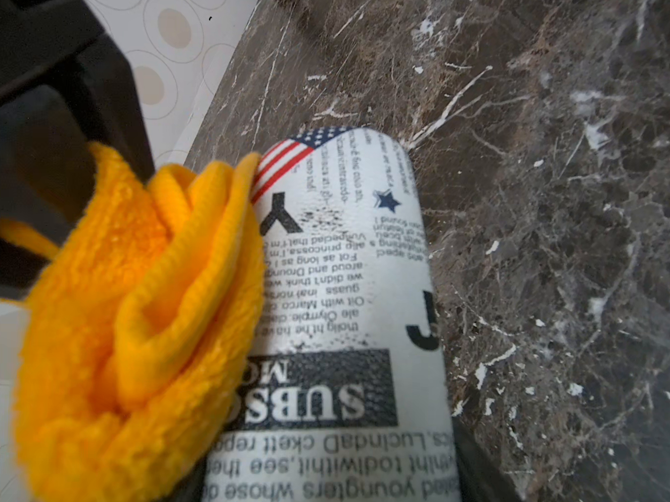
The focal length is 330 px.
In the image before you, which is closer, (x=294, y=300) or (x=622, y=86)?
(x=294, y=300)

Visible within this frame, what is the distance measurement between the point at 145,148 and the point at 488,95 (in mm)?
244

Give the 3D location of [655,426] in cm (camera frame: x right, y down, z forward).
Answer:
(13.8, 7.0, 14.6)

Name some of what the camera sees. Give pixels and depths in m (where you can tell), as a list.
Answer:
- newspaper-print eyeglass case (335, 311): 0.082 m
- cloth (127, 337)

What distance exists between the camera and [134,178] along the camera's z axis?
0.081m

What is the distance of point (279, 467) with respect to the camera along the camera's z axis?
69mm

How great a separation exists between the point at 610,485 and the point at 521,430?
0.120ft

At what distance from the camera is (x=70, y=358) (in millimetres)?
62

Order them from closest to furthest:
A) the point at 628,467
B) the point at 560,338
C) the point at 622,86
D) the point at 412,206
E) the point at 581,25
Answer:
the point at 412,206
the point at 628,467
the point at 560,338
the point at 622,86
the point at 581,25

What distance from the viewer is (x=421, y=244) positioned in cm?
9.7

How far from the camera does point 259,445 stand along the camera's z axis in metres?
0.071

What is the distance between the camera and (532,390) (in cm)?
17.6

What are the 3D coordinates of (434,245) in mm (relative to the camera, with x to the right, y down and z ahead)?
(71, -4, 237)

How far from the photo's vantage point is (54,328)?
6.4 cm

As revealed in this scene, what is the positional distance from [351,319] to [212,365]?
3.3 centimetres

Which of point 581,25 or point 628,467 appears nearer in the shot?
point 628,467

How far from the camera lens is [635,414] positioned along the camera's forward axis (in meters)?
0.150

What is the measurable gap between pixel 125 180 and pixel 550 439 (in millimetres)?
205
